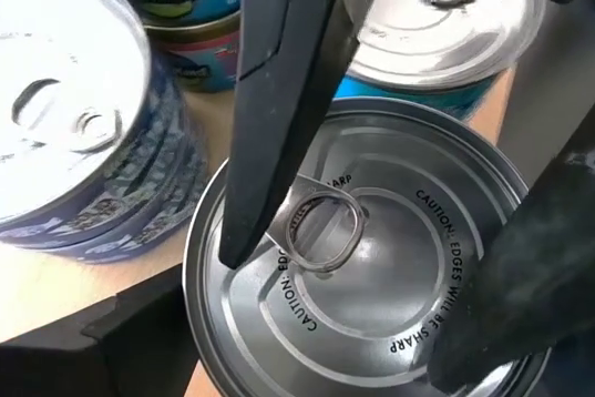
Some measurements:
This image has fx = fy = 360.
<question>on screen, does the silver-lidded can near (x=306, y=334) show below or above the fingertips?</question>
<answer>Below.</answer>
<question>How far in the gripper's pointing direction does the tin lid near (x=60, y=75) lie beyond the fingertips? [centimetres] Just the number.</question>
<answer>1.2</answer>
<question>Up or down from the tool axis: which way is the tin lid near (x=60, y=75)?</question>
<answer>up</answer>
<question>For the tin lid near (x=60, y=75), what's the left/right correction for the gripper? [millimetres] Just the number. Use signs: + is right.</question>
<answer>-87</answer>
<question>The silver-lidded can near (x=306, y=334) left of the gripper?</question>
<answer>Yes.</answer>
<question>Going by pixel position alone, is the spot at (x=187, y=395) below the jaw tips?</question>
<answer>Yes.</answer>
